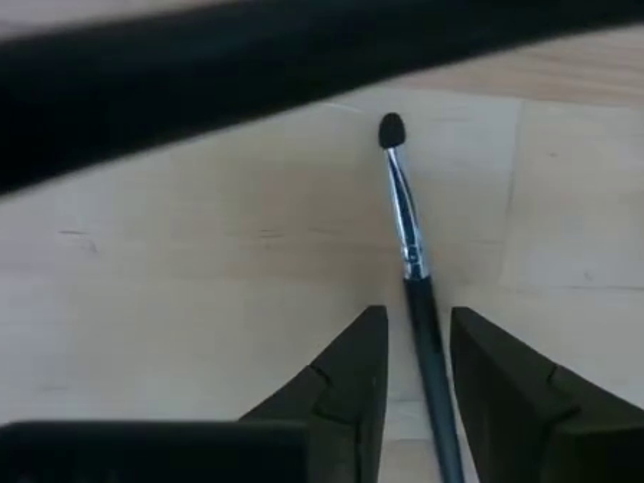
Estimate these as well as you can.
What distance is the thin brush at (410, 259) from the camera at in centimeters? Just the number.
10.8
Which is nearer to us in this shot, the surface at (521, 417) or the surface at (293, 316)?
surface at (521, 417)
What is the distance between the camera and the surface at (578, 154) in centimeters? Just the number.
10.2
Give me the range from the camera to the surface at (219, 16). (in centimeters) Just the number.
9.6
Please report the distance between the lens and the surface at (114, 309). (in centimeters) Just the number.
11.2
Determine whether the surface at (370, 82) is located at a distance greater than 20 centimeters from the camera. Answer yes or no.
no
